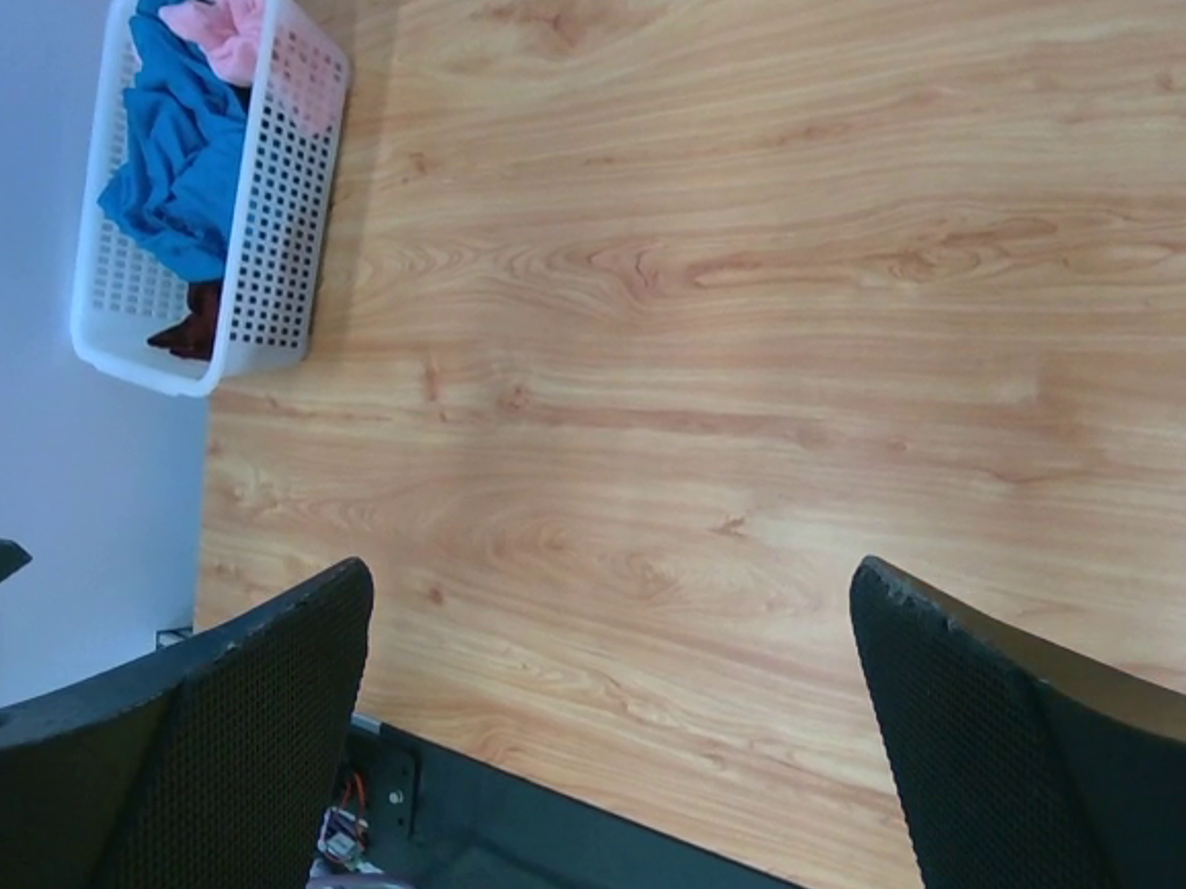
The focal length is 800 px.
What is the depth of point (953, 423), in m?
0.42
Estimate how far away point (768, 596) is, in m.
0.48
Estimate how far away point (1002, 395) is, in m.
0.41
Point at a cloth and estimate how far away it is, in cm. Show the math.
Position in the image: (224, 25)
Opposite edges: (164, 21), (259, 35)
Apparent span = √((259 - 164)² + (35 - 21)²) = 96 px
True span ≈ 7.4 cm
Distance = focal length × true span / apparent span = 800 × 7.4 / 96 = 61.7 cm
